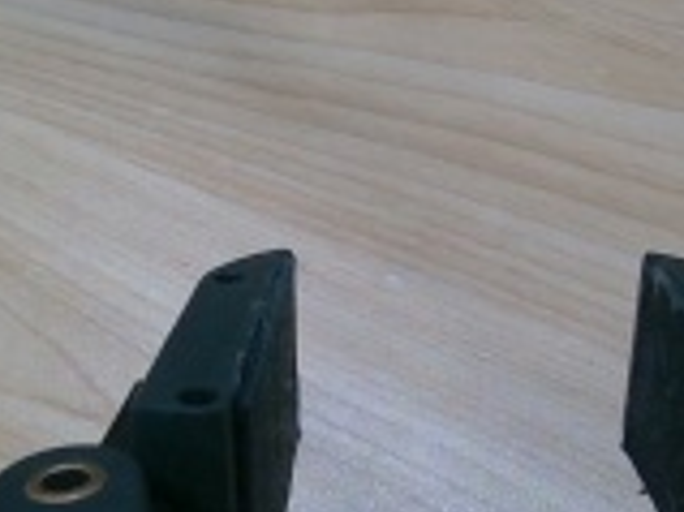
Of point (397, 475) and point (27, 251), the more distant from the viewpoint is point (27, 251).
Looking through the camera, point (428, 225) is about 17.6 cm away.
Point (131, 342) appears at a camera distance of 15.9 cm.
Relative to the camera, point (574, 165) sits at a depth of 18.6 cm.
Along the camera's viewing axis, point (613, 92) is 20.2 cm out.
